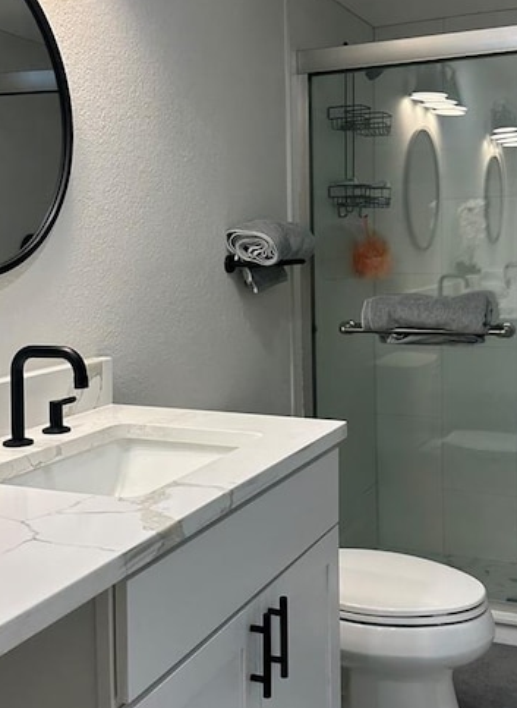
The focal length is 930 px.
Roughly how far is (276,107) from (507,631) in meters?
1.81

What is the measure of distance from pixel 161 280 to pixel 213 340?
318mm

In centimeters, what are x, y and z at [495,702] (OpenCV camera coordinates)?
(65, 95, 256)

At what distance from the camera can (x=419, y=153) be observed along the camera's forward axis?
2966 mm

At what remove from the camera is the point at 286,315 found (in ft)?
9.83

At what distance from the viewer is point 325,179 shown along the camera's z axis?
306 cm

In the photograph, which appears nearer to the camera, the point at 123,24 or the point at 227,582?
the point at 227,582

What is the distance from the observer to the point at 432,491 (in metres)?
3.17

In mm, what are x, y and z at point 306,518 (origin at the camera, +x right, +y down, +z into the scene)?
(86, 292, 1666)

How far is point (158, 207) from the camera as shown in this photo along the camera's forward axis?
7.41 feet

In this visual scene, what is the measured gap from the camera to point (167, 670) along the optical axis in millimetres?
1215

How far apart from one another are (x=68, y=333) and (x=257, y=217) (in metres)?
0.98

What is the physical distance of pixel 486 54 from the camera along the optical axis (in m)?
2.76

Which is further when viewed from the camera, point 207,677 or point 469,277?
point 469,277

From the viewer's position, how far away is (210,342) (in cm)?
253

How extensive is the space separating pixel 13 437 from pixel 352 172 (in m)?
1.76

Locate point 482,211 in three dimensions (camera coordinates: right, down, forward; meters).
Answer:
(0.72, -0.46, 2.95)

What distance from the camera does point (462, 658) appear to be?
6.93ft

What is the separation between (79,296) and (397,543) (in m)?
1.69

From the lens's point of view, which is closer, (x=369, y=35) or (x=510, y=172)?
(x=510, y=172)

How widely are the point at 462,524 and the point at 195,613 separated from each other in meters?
2.03

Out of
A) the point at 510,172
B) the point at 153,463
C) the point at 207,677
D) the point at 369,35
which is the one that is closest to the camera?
the point at 207,677

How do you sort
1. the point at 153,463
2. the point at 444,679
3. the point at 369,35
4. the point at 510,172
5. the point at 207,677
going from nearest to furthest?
the point at 207,677 → the point at 153,463 → the point at 444,679 → the point at 510,172 → the point at 369,35
